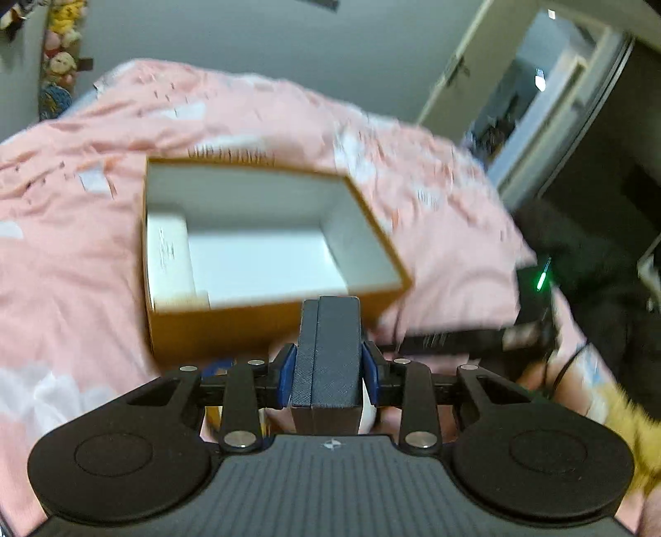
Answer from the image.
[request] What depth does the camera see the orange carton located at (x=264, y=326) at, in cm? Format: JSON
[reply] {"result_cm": 29.4}
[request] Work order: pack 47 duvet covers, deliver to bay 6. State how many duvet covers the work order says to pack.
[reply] The work order says to pack 47 duvet covers.
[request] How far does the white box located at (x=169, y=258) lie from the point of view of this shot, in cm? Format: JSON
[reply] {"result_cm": 33.4}
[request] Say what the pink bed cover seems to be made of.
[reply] Soft fabric
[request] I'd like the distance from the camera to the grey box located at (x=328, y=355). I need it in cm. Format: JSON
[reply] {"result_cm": 13.2}
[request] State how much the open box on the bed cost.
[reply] The photo doesn't show a price, so I can't tell what the box cost.
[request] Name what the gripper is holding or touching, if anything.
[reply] A dark grey box-like object
